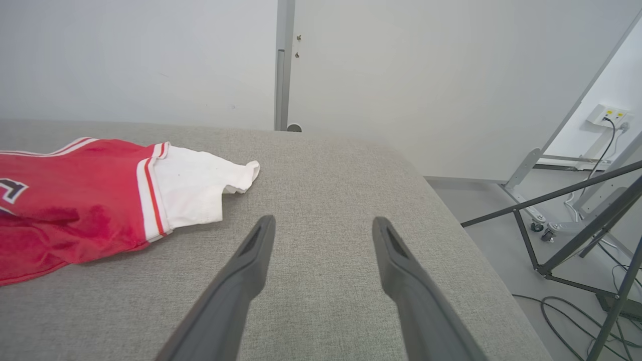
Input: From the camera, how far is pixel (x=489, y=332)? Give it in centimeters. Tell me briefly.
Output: The range from the camera to pixel (x=489, y=332) is 21.0 cm.
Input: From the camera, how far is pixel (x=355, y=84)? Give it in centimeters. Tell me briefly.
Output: The range from the camera to pixel (x=355, y=84) is 68.2 cm.
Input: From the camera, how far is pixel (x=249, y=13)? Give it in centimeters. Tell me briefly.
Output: The range from the camera to pixel (x=249, y=13) is 48.9 cm.
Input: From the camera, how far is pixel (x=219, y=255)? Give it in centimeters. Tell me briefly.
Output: The range from the camera to pixel (x=219, y=255) is 21.8 cm.
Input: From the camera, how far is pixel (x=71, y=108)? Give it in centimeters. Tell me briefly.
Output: The range from the camera to pixel (x=71, y=108) is 55.5 cm.
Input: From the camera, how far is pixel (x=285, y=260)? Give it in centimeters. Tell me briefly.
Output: The range from the camera to pixel (x=285, y=260) is 22.7 cm.
